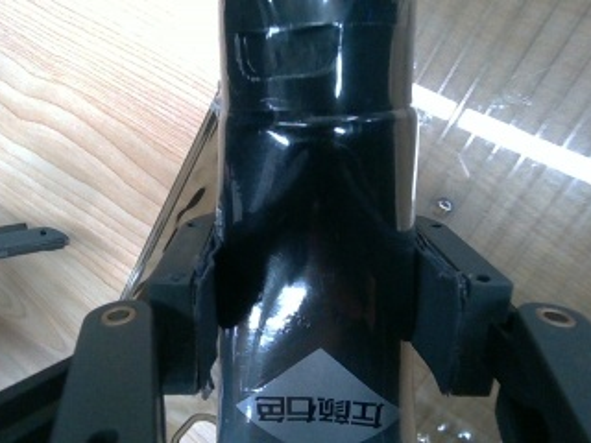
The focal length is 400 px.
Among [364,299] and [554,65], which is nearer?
[364,299]

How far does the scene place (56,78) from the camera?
0.221m

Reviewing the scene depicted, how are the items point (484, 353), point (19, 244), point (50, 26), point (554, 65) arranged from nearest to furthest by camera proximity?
point (484, 353) < point (554, 65) < point (19, 244) < point (50, 26)

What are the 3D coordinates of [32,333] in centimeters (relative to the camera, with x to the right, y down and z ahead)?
(-16.8, 7.1, 24.6)

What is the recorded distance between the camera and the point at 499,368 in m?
0.073

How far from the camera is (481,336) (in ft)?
0.245

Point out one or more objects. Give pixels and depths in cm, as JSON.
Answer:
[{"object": "glossy black bottle", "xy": [314, 268], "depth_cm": 7.8}, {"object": "white diamond label", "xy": [320, 407], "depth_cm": 7.9}]

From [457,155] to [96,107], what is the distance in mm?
186

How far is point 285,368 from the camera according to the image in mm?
79

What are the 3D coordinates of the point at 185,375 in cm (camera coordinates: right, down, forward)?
(-2.1, 2.9, 7.4)

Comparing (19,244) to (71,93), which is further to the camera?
(71,93)

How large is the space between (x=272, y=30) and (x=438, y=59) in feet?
0.394

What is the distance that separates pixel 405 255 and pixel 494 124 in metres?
0.110

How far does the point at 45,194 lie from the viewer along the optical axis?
232 mm

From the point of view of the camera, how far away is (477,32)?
164 millimetres

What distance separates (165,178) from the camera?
0.208 metres

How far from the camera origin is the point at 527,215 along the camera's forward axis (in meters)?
0.166
